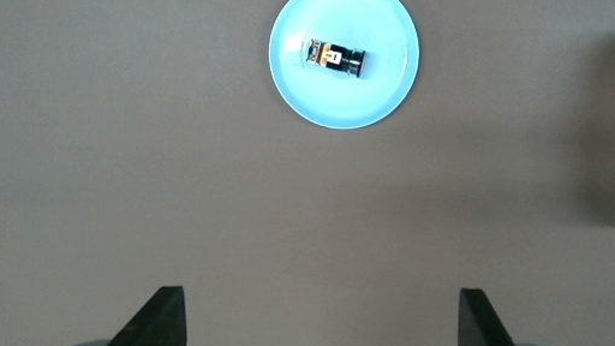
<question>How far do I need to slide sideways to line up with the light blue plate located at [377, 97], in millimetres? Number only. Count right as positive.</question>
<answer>43</answer>
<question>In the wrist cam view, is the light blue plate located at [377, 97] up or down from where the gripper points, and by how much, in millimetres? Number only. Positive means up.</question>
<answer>76</answer>
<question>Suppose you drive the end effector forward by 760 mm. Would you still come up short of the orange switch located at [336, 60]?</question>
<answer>no</answer>
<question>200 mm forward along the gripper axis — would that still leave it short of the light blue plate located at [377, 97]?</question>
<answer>yes</answer>
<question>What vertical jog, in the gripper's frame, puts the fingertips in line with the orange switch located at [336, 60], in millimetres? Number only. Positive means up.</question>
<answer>120</answer>
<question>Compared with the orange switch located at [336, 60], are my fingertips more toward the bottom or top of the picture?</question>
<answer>bottom</answer>
